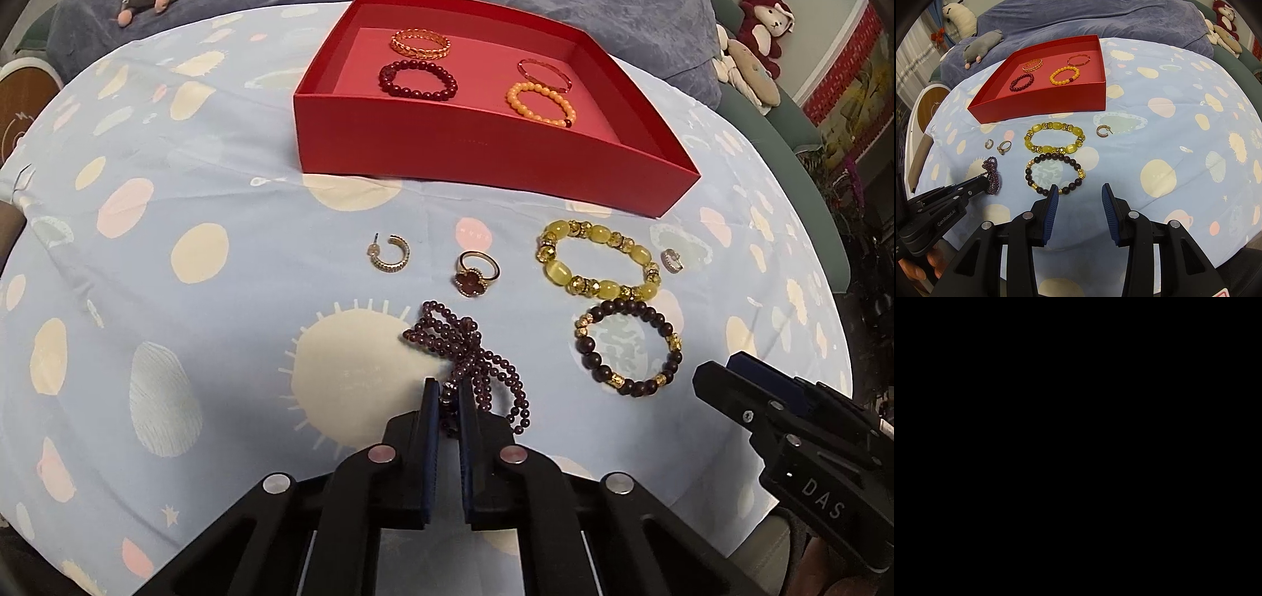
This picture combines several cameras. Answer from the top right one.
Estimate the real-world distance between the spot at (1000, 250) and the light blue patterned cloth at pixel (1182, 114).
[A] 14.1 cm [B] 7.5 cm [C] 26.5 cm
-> [C] 26.5 cm
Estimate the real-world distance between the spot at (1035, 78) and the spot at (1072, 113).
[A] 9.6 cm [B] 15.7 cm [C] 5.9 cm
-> [B] 15.7 cm
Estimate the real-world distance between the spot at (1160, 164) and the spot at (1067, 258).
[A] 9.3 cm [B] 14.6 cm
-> [B] 14.6 cm
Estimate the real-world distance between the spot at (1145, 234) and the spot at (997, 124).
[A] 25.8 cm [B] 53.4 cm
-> [A] 25.8 cm
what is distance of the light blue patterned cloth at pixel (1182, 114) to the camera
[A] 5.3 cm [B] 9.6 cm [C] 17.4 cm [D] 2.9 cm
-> [C] 17.4 cm
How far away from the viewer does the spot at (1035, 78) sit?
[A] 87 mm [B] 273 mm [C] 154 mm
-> [B] 273 mm
